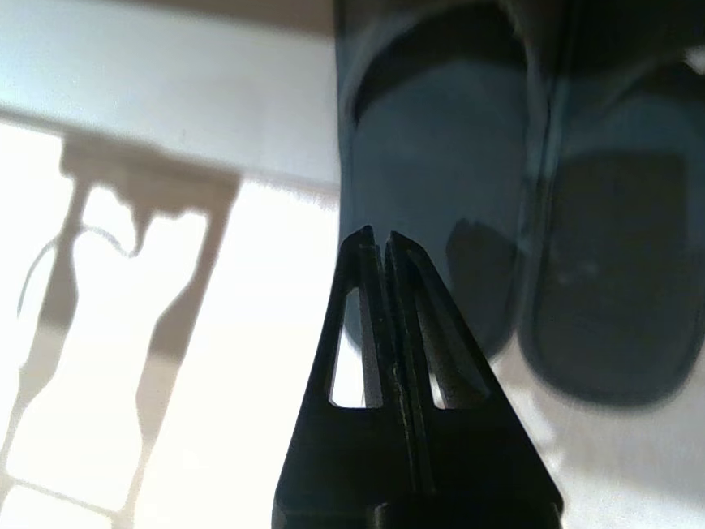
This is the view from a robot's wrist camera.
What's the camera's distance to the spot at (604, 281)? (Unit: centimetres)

20.3 cm

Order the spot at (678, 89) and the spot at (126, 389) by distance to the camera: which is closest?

the spot at (678, 89)

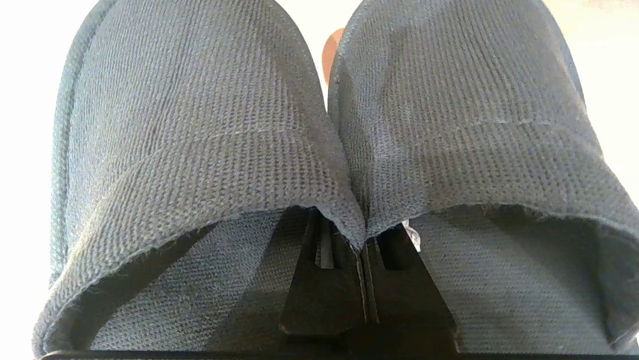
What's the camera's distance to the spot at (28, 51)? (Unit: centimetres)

42.0 cm

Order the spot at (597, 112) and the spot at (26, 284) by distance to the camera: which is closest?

the spot at (597, 112)

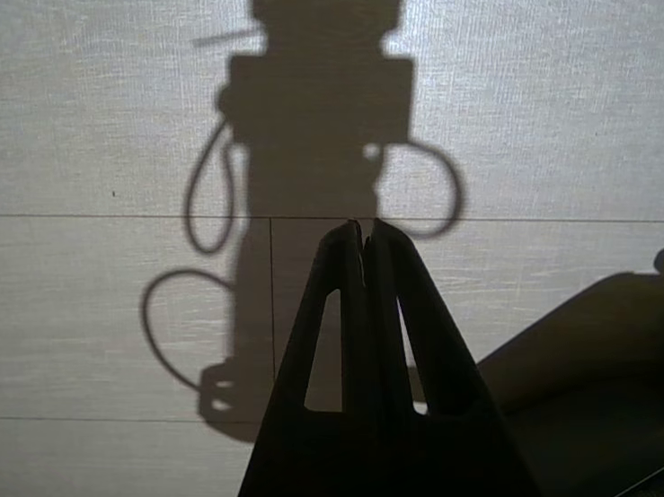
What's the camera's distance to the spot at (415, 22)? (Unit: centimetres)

40.1 cm

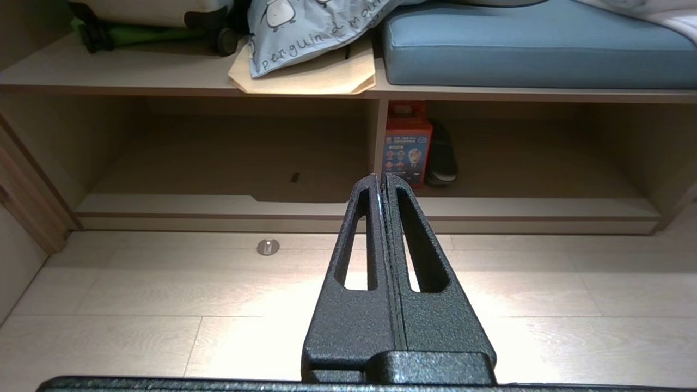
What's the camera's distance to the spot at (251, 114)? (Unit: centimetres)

130.3 cm

